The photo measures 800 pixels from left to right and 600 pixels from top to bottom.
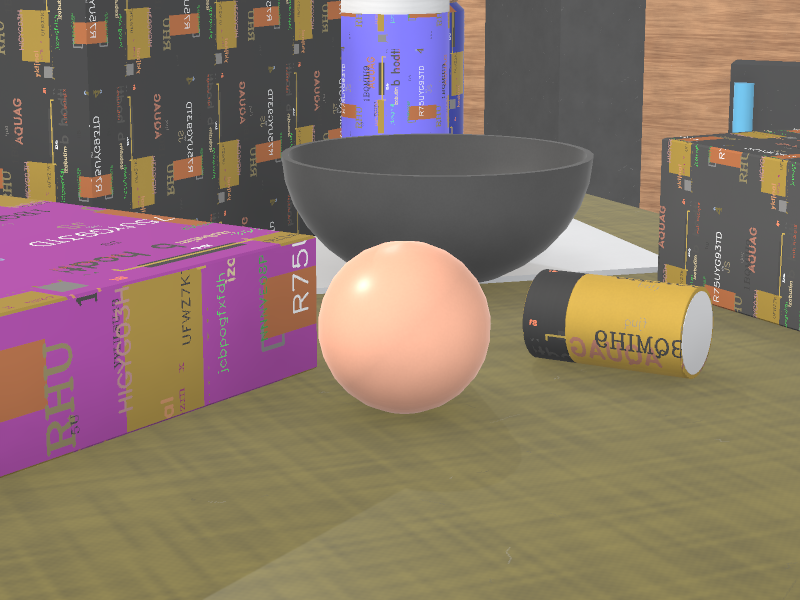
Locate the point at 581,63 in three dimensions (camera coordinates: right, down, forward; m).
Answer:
(0.374, -0.488, 3.682)

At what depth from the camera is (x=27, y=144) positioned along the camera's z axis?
0.749m

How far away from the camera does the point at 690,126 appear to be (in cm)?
434.5

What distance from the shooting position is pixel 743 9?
4235mm

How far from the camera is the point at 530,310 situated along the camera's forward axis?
64.5cm

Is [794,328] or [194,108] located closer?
[794,328]

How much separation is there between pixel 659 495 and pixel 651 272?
12.44 inches

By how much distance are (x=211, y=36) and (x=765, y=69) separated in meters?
1.781

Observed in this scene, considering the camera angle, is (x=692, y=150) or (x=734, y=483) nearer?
(x=734, y=483)

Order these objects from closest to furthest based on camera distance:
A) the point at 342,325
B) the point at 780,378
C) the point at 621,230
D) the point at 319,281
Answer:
the point at 342,325 < the point at 780,378 < the point at 319,281 < the point at 621,230

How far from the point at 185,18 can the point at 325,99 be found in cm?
12.1

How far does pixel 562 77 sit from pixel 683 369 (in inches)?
121.75

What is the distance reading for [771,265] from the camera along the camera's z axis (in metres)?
0.712

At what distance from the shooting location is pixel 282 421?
581 mm

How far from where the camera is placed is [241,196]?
829 millimetres

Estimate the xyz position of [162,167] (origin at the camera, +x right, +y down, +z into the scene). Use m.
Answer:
(-0.103, -0.058, 0.775)

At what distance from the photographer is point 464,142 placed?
855 mm

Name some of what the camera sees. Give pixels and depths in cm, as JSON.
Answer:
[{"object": "bowl", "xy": [440, 207], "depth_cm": 72.9}]
